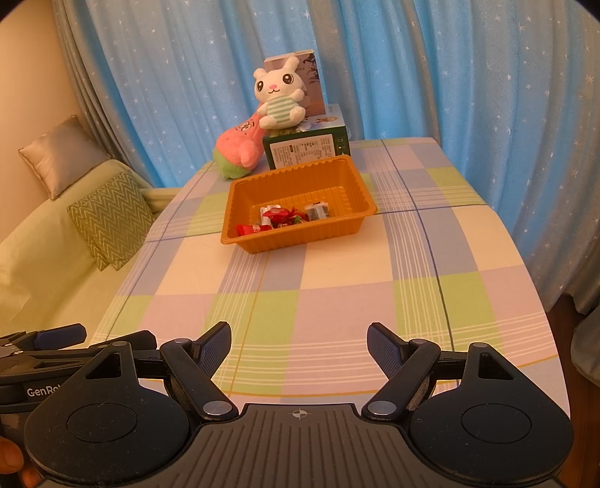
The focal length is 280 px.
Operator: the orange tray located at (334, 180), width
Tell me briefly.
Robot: 272 millimeters, roughly.
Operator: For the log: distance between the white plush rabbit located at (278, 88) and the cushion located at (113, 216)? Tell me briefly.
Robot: Estimated: 1048 millimeters.
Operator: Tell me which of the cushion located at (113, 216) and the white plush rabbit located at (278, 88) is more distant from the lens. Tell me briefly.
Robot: My answer is the cushion.
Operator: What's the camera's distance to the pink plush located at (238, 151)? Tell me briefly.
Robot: Roughly 708 millimeters from the viewpoint.
